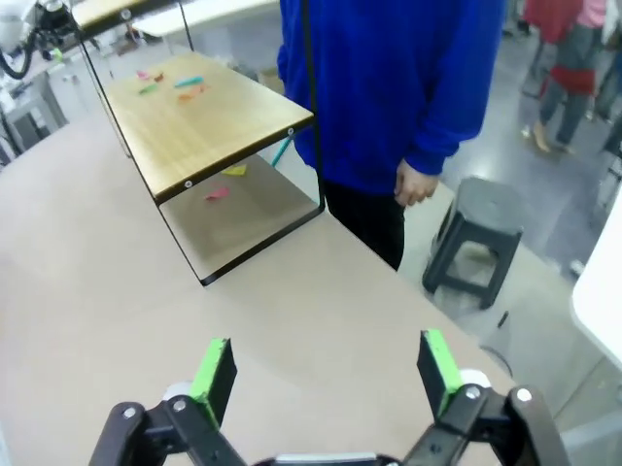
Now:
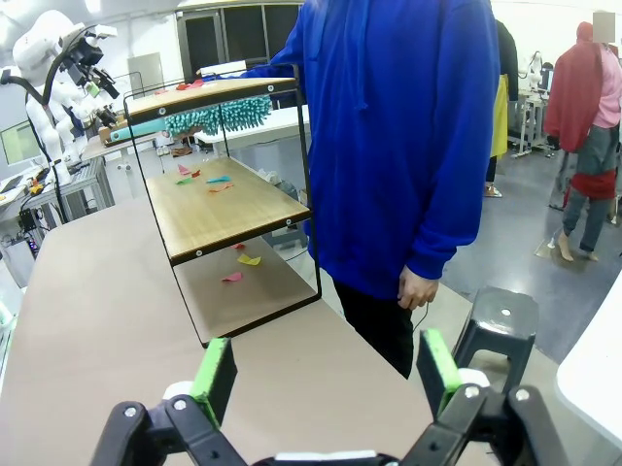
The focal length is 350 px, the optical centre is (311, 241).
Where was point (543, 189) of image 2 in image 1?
[515, 74]
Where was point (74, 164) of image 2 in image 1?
[16, 87]
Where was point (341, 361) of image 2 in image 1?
[361, 286]
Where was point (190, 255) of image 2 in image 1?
[178, 189]
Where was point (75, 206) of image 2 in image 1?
[24, 130]
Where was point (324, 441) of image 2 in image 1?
[359, 383]
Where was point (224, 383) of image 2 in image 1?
on the gripper
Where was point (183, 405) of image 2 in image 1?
on the gripper
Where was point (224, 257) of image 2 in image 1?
hidden
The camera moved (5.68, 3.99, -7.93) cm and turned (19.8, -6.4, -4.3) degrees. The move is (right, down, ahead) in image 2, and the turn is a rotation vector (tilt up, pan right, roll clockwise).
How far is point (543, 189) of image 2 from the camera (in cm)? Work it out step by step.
Match in image 1: (515, 74)
Lens distortion: too large to triangulate
Estimated depth ≈ 276.3 cm
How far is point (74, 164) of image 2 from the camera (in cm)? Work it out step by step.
Match in image 1: (16, 87)
Lens distortion: too large to triangulate
Estimated depth ≈ 220.7 cm
